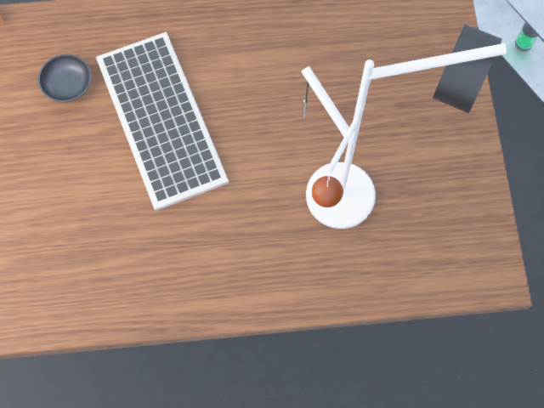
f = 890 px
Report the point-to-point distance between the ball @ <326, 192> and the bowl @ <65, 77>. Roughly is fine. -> Roughly 2 ft in a straight line.
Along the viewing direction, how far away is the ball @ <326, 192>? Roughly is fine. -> 4 ft.
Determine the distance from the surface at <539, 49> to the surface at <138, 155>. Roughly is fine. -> Around 5 ft, point to point.
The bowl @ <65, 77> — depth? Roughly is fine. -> Its depth is about 5 ft.
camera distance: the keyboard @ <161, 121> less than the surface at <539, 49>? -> Yes.
